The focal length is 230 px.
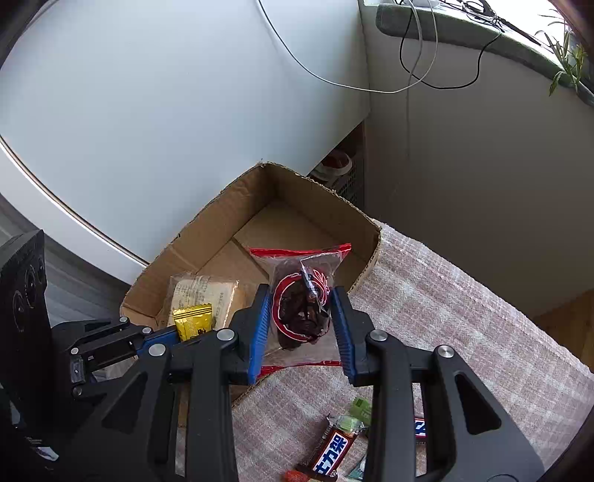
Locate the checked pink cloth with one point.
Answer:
(463, 314)

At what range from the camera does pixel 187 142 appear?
25.3cm

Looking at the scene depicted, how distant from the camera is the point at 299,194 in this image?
25.2cm

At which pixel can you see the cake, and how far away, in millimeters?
(200,296), 203 millimeters

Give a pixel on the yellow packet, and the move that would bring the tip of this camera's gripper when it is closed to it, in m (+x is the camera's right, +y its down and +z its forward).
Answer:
(192, 320), offset (-0.072, 0.020, 0.004)

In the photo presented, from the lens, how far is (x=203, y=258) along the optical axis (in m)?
0.269

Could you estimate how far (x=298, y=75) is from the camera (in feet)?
1.045

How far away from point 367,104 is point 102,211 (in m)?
0.615

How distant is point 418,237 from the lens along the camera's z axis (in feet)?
2.516

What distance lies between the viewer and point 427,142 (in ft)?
1.548

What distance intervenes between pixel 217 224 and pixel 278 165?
0.323 ft

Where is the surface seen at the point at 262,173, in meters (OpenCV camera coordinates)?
(-0.043, -0.072, 0.261)

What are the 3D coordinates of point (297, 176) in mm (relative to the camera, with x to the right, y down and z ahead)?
(-2, -60, 231)

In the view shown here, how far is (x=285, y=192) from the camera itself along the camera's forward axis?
273 millimetres

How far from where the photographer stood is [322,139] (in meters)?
0.465

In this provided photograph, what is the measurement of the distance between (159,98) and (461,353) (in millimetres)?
419

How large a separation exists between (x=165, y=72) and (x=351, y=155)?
0.578m

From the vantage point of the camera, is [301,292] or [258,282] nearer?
[301,292]

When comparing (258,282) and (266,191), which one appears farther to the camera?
(266,191)

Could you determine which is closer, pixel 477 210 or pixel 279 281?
pixel 279 281
